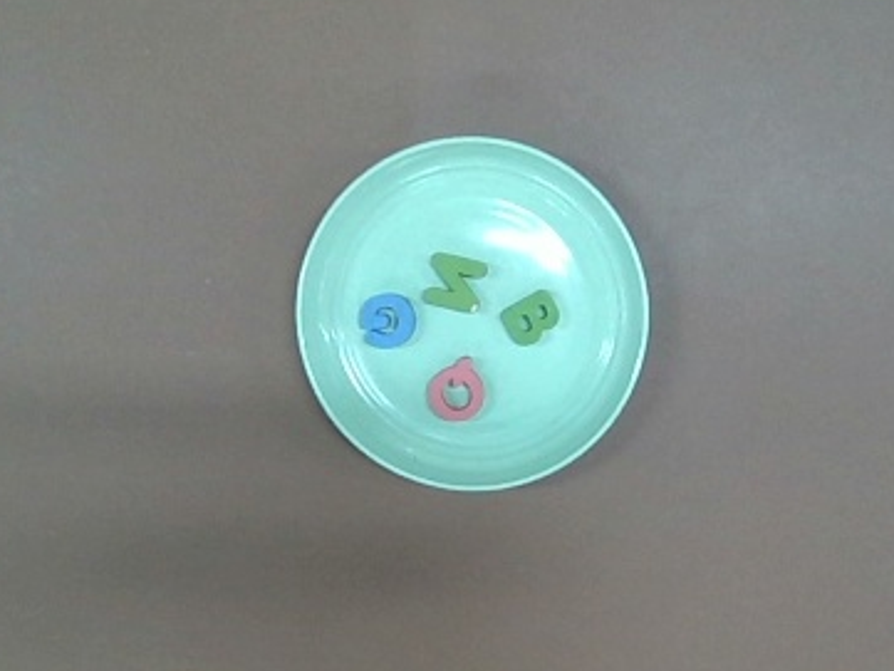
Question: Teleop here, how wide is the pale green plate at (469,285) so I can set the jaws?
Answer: 198 millimetres

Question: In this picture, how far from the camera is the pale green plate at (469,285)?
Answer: 558 millimetres

